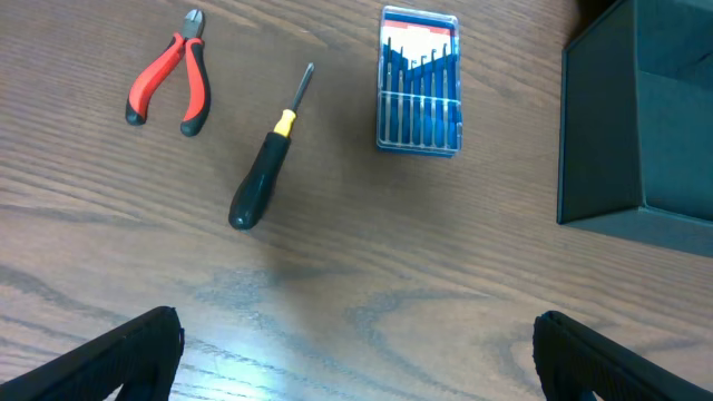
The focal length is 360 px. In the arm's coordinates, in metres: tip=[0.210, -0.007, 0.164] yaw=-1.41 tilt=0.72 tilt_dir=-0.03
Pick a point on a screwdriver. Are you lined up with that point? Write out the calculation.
Screwdriver: pixel (251, 199)
Going straight down, the gripper lands at: (317, 306)
Offset right in the image ≈ -0.052 m
Offset up in the image ≈ 0.073 m
Image right, in the arm's axes = (cos(yaw), sin(yaw)) = (cos(-1.41), sin(-1.41)) = (0.160, -0.987)
Image up, in the arm's axes = (-sin(yaw), cos(yaw)) = (0.987, 0.160)
Move = offset right * image right + offset up * image up = -0.052 * (0.160, -0.987) + 0.073 * (0.987, 0.160) = (0.064, 0.063) m
New position = tip + move = (0.210, -0.007) + (0.064, 0.063) = (0.274, 0.056) m
Length of the move = sqrt(0.064^2 + 0.063^2) = 0.090 m
Lined up (within 0.02 m)? 0.090 >= 0.02, so no
